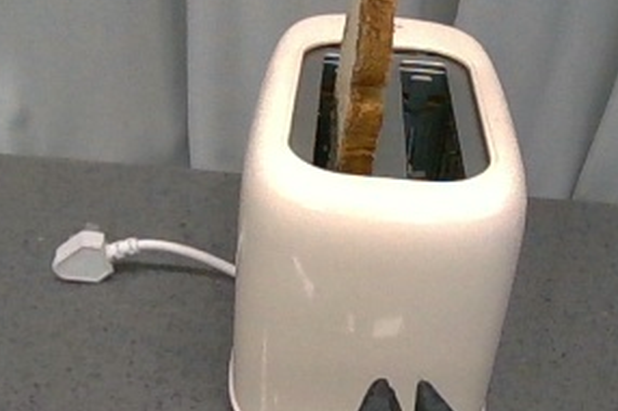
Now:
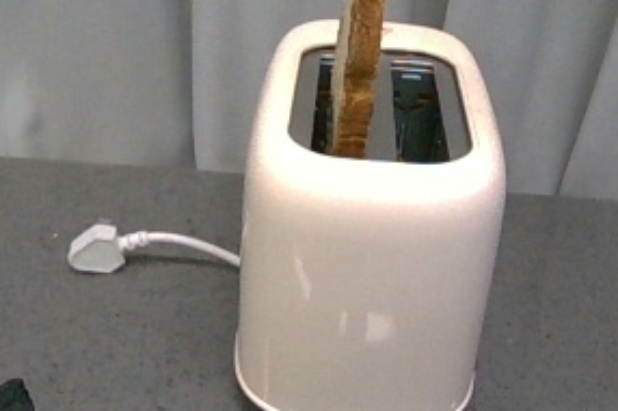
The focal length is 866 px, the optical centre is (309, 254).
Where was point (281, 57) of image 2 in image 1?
[282, 56]
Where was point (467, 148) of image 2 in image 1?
[484, 163]
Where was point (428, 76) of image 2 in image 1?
[441, 78]
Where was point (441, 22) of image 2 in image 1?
[453, 17]
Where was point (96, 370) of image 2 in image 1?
[80, 391]
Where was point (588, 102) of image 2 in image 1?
[607, 103]
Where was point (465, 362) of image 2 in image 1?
[478, 391]
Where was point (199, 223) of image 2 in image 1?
[194, 227]
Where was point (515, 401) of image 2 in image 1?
out of view
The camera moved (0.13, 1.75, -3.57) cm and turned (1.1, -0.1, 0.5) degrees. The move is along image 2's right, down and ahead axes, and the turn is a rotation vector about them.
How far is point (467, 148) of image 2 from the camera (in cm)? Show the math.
In image 1: (484, 163)
Lens distortion: small
Without the rotation = (484, 163) rotated by (-1.1, 0.1, -0.5) degrees = (485, 178)
Parallax in y = 178 - 148 = 30 px
Pixels from centre = 178 - 254 = -76 px
Depth = (focal length · move down - pixels from centre · move ahead) / parallax = (866 · 1.75 - (-76) · (-3.57)) / 30 = (1515.5 - 271.32) / 30 = 1244.18 / 30 = 41.5 cm
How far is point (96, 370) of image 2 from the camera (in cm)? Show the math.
In image 1: (80, 391)
Lens distortion: small
Without the rotation = (80, 391) rotated by (-1.1, 0.1, -0.5) degrees = (82, 410)
Parallax in y = 410 - 370 = 40 px
Pixels from centre = 410 - 254 = 156 px
Depth = (focal length · move down - pixels from centre · move ahead) / parallax = (866 · 1.75 - 156 · (-3.57)) / 40 = (1515.5 - (-556.92)) / 40 = 2072.42 / 40 = 51.8 cm
